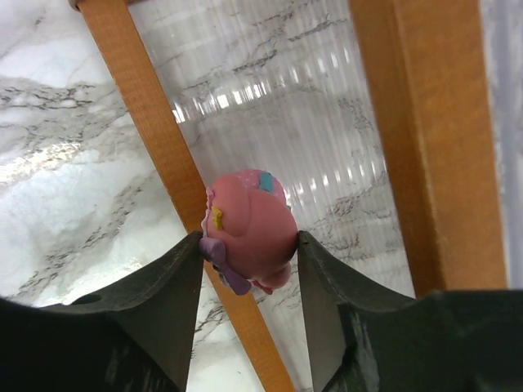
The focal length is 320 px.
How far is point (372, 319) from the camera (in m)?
0.047
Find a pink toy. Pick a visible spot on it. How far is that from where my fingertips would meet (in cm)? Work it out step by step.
Where the fingertips would meet: at (250, 240), depth: about 14.9 cm
Pink toy: at (249, 241), depth: about 13.2 cm
Ahead = object depth - fingertip depth = 13.2 - 14.9 = -1.7 cm
Right of the fingertips: about 0.0 cm
Down from the fingertips: about -0.2 cm
Straight-line distance = sqrt(ahead^2 + right^2 + down^2) = sqrt((-1.7)^2 + 0.0^2 + (-0.2)^2) = 1.7 cm
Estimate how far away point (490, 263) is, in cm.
6.7
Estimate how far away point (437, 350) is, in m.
0.036
